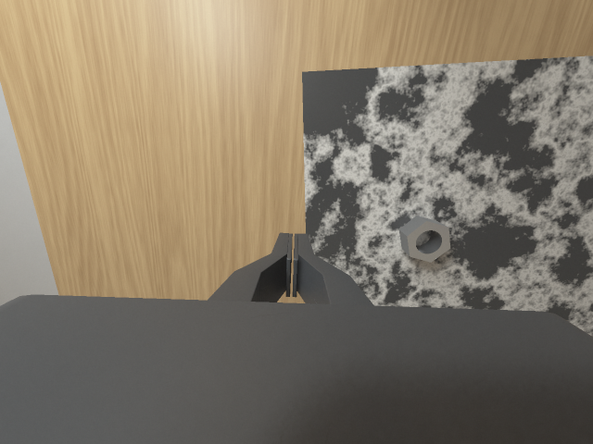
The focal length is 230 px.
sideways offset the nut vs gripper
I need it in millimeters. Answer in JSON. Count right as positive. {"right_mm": 140}
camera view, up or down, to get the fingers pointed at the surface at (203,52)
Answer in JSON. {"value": "up"}
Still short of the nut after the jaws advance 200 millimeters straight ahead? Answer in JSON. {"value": false}
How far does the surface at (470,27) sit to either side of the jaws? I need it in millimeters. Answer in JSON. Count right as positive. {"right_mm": 144}
